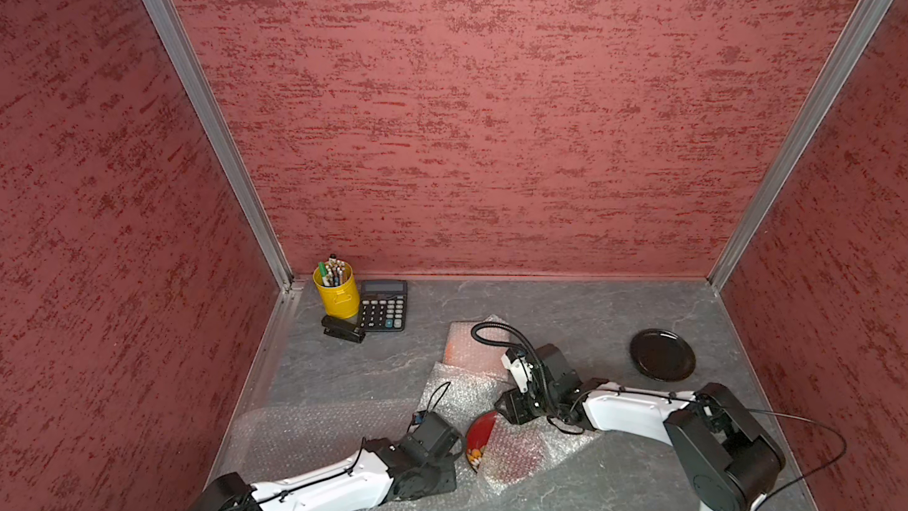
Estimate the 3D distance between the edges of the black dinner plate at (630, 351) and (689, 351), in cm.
14.0
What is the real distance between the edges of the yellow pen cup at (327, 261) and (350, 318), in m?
0.184
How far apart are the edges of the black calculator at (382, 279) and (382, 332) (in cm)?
14.9
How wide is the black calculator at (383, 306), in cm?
11.7
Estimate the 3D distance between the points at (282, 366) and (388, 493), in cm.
57.6
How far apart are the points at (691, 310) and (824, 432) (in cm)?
39.9
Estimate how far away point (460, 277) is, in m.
1.266
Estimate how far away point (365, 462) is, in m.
0.591
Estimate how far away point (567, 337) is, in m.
1.108
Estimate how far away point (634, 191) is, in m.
1.049
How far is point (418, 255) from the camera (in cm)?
120.8
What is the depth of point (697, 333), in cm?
112.8
